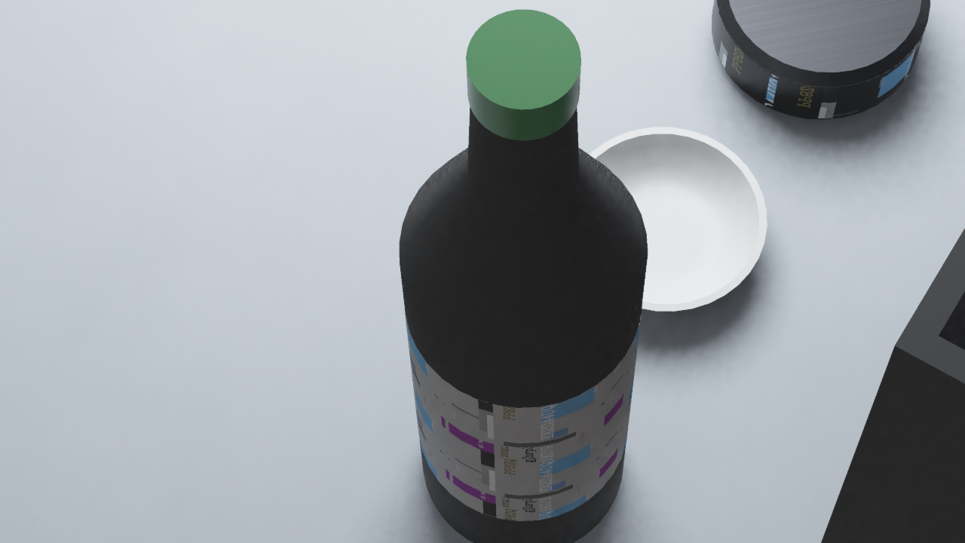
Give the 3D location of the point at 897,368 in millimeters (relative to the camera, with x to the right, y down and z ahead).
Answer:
(119, 28, 667)

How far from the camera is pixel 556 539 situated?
0.849 metres

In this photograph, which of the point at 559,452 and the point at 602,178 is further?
the point at 559,452

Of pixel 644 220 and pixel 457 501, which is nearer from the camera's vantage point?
pixel 457 501

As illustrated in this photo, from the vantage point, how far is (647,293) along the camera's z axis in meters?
0.896

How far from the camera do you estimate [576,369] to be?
2.313 feet

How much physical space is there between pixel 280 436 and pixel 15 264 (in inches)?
5.10

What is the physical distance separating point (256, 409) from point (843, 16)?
0.276 meters

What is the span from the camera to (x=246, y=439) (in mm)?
882

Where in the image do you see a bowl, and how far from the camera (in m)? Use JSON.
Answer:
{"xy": [689, 213], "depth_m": 0.914}

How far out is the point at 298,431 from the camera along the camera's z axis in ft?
2.896

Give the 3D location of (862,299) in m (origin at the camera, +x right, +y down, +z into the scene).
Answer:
(0.148, 0.011, 0.902)

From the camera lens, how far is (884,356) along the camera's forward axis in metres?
0.892

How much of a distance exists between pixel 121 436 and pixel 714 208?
247 mm

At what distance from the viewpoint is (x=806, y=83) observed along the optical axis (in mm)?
907

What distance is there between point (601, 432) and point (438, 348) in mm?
89

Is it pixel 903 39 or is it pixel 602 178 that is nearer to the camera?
pixel 602 178

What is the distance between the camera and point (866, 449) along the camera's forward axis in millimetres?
727
